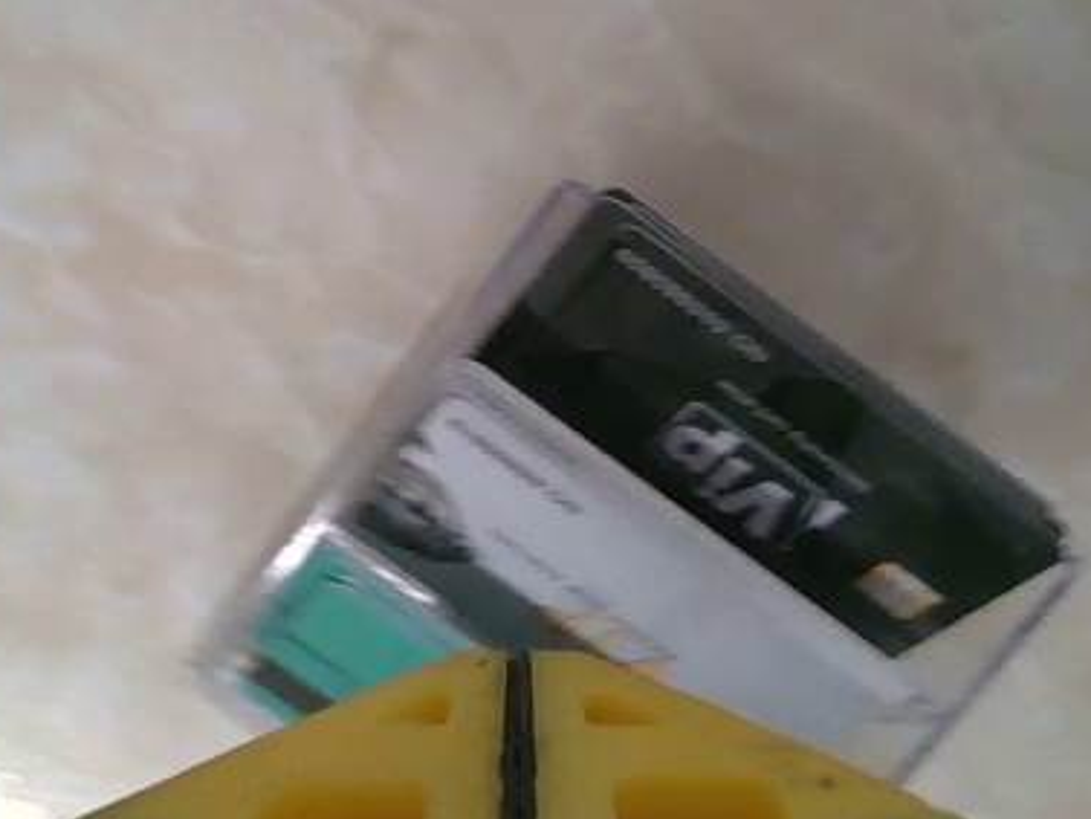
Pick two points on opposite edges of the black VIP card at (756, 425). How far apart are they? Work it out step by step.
Actual size ≈ 8.9 cm
Edge pixels: (544, 269), (991, 599)
Apparent size = √((991 − 544)² + (599 − 269)²) = 556 px
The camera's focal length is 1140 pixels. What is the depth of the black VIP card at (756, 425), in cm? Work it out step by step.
Depth = focal length × actual size / apparent size = 1140 × 8.9 / 556 = 18.2 cm
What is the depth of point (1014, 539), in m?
0.174
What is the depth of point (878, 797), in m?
0.067
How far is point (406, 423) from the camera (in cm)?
18.3
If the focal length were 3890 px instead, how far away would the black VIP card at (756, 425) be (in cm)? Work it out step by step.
Depth = focal length × actual size / apparent size = 3890 × 8.9 / 556 = 62.3 cm
